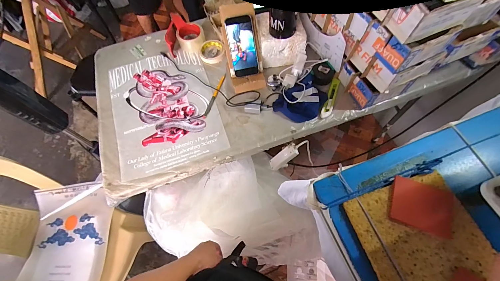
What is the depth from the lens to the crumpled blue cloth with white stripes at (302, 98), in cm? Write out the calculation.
Opposite edges: (272, 105), (312, 75)
Actual size across the view ≈ 15.1 cm
Size in the image = √((312 − 272)² + (105 − 75)²) = 50 px
Focal length ≈ 230 px
Distance from the camera = focal length × actual size / size in the image = 230 × 15.1 / 50 = 69.5 cm
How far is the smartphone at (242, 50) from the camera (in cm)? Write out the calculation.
Opposite edges: (238, 16), (246, 76)
Actual size across the view ≈ 18.2 cm
Size in the image = √((246 − 238)² + (76 − 16)²) = 61 px
Distance from the camera = focal length × actual size / size in the image = 230 × 18.2 / 61 = 68.6 cm
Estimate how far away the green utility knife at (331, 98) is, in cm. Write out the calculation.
Opposite edges: (337, 78), (323, 118)
Actual size across the view ≈ 13.1 cm
Size in the image = √((337 − 323)² + (118 − 78)²) = 42 px
Distance from the camera = focal length × actual size / size in the image = 230 × 13.1 / 42 = 71.7 cm
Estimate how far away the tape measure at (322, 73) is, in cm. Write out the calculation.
Opposite edges: (324, 61), (324, 85)
Actual size across the view ≈ 7.7 cm
Size in the image = 85 − 61 = 24 px
Distance from the camera = focal length × actual size / size in the image = 230 × 7.7 / 24 = 73.8 cm
